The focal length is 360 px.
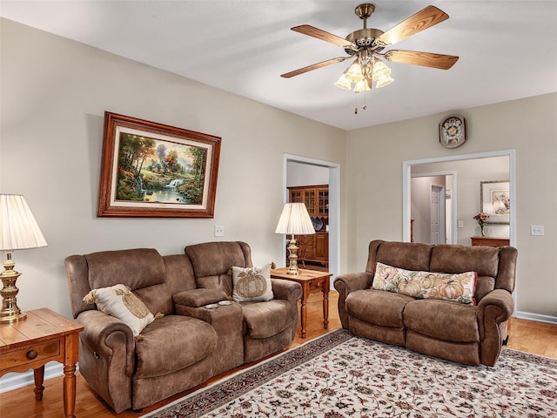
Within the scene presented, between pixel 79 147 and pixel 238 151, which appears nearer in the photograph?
pixel 79 147

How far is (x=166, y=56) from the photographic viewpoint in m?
3.18

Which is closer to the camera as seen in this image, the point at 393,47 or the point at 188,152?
the point at 393,47

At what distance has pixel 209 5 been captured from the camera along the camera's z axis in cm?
241

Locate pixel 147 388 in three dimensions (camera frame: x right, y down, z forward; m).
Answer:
(-0.83, 1.13, 2.30)

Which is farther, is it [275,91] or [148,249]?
[275,91]

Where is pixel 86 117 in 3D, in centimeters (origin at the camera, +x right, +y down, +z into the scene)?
(-158, -75, 299)

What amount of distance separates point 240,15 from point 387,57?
106 centimetres

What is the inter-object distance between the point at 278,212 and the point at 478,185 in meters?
4.12

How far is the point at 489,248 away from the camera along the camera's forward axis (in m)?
3.52

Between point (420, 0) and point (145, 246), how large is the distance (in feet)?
9.59

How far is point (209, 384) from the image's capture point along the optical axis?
8.73 ft

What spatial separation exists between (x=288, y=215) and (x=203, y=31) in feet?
6.78

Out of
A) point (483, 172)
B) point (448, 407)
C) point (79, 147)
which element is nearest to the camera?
point (448, 407)

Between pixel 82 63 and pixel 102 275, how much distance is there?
1.72m

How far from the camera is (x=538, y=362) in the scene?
9.97 ft

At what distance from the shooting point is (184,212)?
3.63 meters

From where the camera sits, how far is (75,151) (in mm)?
2928

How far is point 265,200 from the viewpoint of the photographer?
456 cm

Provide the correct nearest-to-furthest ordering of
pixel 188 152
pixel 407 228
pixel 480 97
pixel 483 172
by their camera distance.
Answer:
pixel 188 152 → pixel 480 97 → pixel 407 228 → pixel 483 172

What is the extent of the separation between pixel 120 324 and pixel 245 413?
96 centimetres

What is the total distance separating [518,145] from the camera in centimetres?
439

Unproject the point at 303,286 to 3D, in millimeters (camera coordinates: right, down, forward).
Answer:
(247, 768, 3631)
